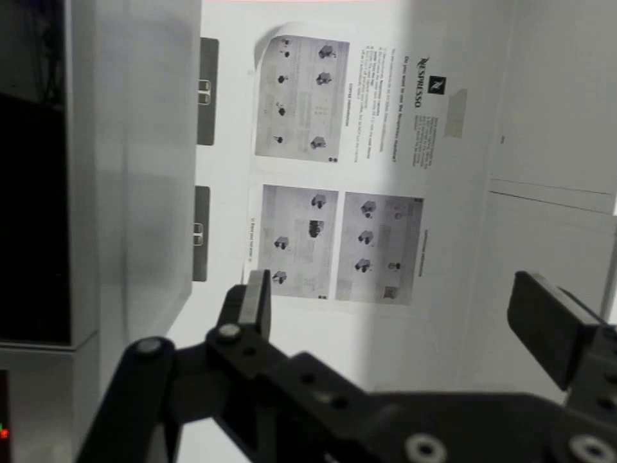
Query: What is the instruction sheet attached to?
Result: A white upright surface.
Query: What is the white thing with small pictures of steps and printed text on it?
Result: It is a printed Nespresso instruction sheet.
Query: Can you tell me which is farther away, the surface at (479, 128) or the spot at (147, 160)?
Result: surface at (479, 128)
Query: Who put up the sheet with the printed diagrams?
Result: I can't tell from the photo.
